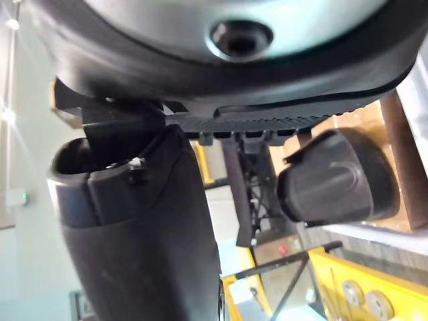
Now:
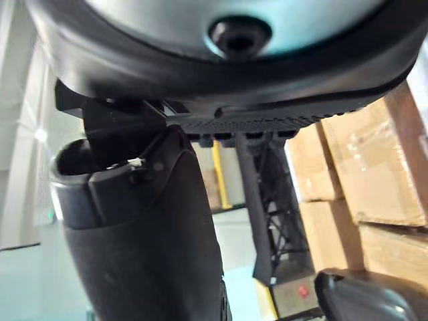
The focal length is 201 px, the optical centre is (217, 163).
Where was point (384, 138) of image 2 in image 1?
out of view
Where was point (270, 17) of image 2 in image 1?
moved
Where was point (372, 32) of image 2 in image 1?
on the gripper
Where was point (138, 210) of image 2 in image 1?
on the gripper
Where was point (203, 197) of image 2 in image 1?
on the gripper
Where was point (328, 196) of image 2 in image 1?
hidden
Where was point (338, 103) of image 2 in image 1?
on the gripper
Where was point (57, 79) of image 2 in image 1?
on the gripper
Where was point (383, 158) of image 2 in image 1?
out of view
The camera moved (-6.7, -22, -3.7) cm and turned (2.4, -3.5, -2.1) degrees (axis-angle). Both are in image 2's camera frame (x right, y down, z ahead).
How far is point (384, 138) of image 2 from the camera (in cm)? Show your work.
In image 1: out of view, so can't triangulate
Estimated depth: about 29.5 cm
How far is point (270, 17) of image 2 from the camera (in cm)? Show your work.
In image 1: it moved, so can't triangulate
Estimated depth: about 4.3 cm
